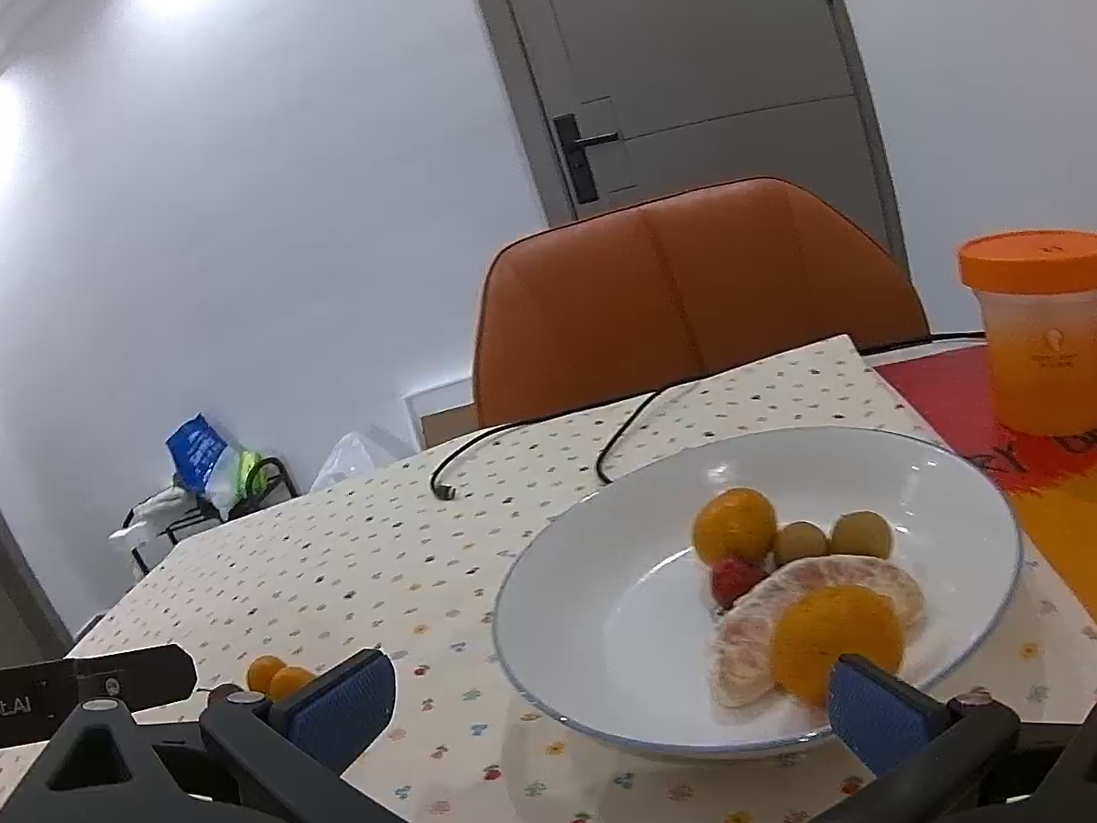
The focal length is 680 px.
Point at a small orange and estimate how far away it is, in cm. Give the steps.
Pixel: (736, 523)
Opposite edges: (692, 527), (776, 525)
Size in the image = √((776 - 692)² + (527 - 525)²) = 84 px
Real size ≈ 3.6 cm
Depth = focal length × real size / size in the image = 680 × 3.6 / 84 = 29.1 cm
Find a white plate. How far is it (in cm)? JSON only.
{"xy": [600, 626], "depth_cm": 28.5}
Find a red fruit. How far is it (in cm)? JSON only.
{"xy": [732, 577], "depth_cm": 26.4}
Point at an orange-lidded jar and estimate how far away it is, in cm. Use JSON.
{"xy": [1040, 286], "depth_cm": 28.6}
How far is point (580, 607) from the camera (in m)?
0.290
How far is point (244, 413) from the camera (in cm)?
184.8
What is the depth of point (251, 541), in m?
0.548
